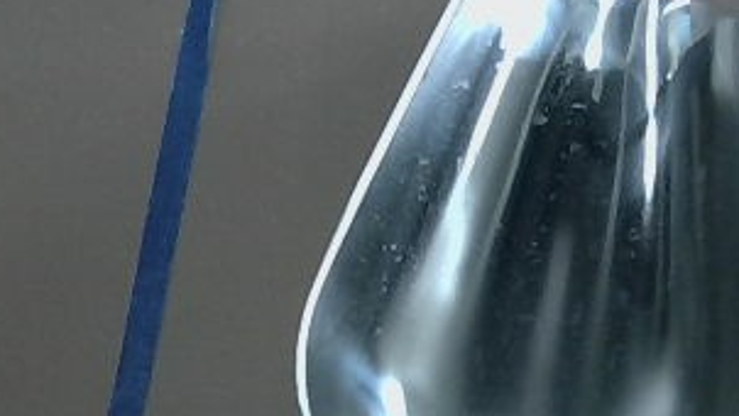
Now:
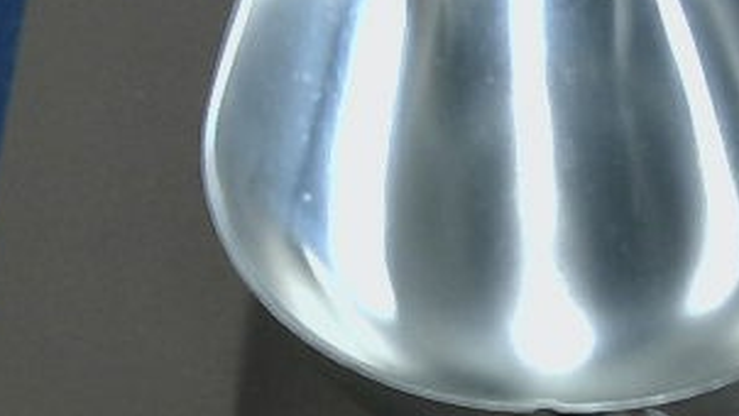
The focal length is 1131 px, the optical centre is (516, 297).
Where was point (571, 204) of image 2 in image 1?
[550, 380]
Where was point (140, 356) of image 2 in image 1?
out of view
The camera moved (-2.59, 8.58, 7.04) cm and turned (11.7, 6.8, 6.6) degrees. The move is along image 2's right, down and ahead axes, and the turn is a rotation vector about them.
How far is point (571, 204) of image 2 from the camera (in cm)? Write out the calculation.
In image 1: (550, 380)
Lens distortion: small
With the camera's turn undone = (550, 380) rotated by (-11.7, -6.8, -6.6) degrees = (438, 623)
Parallax in y = 623 − 204 = 419 px
Pixels from centre = 623 − 297 = 326 px
Depth = (focal length × move down − pixels from centre × move ahead) / parallax = (1131 × 8.58 − 326 × 7.04) / 419 = (9703.98 − 2295.04) / 419 = 7408.94 / 419 = 17.7 cm
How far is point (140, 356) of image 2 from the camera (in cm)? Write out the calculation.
In image 1: out of view, so can't triangulate
Depth ≈ 19.4 cm
